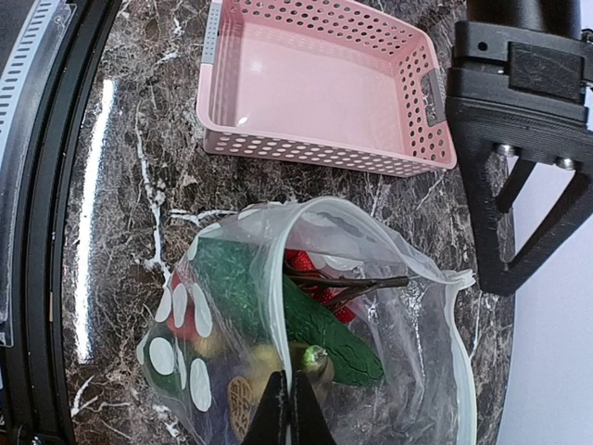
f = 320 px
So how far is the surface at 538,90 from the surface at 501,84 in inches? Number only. 0.6
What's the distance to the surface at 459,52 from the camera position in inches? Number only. 3.3
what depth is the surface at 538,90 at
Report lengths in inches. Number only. 2.8
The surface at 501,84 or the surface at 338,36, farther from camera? surface at 338,36
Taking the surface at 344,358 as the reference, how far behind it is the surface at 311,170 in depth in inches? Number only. 7.4
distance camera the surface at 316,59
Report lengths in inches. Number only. 15.1
